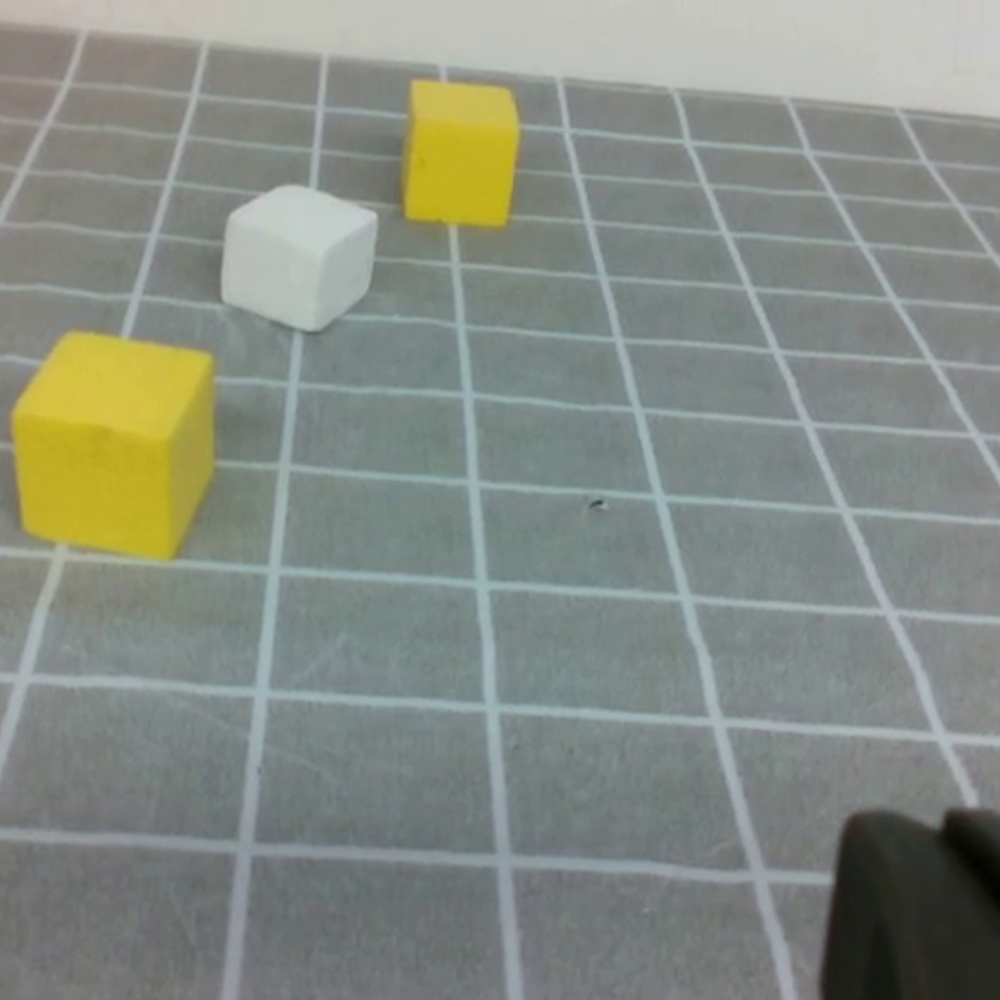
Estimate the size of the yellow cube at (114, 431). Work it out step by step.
Actual span ~ 4.7 cm
Endpoints: (96, 546), (129, 342)
Span in the image = sqrt((129 - 96)**2 + (546 - 342)**2) = 207 px
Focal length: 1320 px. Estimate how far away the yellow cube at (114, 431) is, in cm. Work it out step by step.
Depth = focal length * actual span / span in the image = 1320 * 4.7 / 207 = 30.0 cm
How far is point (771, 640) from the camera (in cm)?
30.3
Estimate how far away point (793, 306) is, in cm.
42.8
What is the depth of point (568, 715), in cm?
27.9
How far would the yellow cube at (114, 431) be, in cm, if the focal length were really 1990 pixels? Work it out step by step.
Depth = focal length * actual span / span in the image = 1990 * 4.7 / 207 = 45.2 cm
